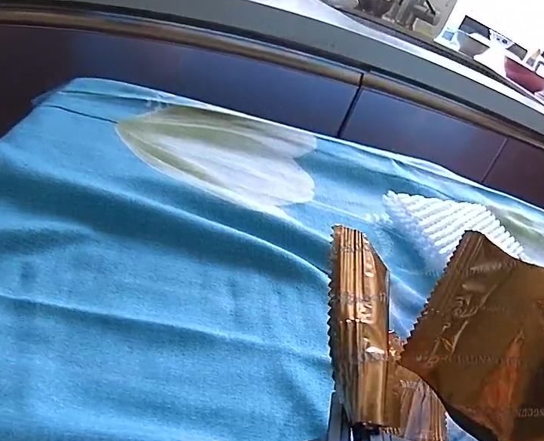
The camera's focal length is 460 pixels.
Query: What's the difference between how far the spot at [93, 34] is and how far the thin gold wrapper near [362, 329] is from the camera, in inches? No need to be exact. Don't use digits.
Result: sixteen inches
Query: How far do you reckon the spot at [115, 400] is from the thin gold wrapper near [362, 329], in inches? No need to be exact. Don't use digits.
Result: four inches
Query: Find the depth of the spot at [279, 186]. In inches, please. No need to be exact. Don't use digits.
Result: thirteen inches
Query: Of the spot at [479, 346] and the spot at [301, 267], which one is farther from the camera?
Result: the spot at [301, 267]
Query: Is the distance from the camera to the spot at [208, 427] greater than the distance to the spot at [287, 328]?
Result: no
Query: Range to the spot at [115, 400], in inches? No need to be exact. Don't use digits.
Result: six inches
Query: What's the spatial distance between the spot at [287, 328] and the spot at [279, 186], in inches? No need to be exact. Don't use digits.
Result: five inches
